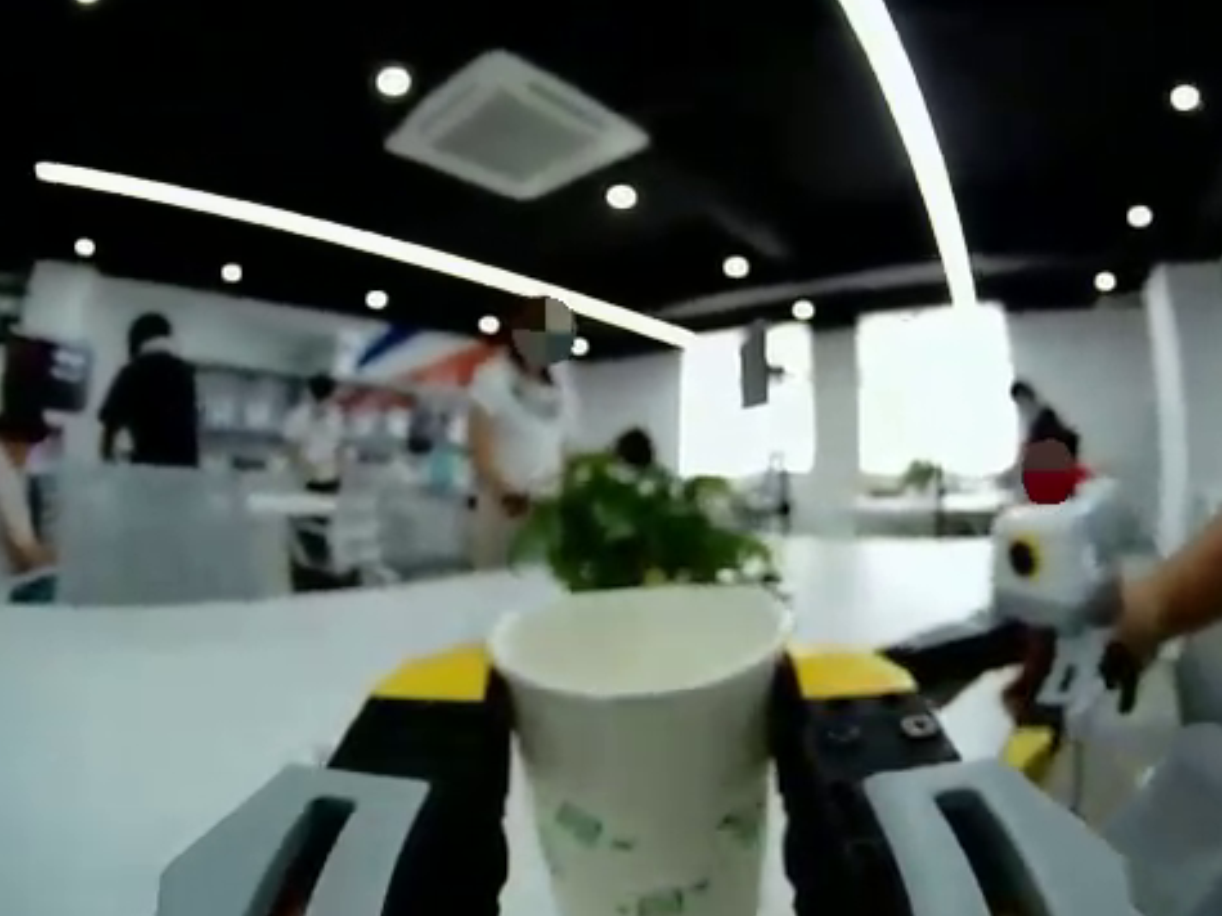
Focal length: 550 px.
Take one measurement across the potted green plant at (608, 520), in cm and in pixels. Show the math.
True size ≈ 32.2 cm
Edge pixels: (524, 525), (735, 514)
Size in pixels = √((735 - 524)² + (525 - 514)²) = 211 px
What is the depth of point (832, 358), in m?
5.626
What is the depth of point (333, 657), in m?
0.654
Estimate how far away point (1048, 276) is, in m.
4.301
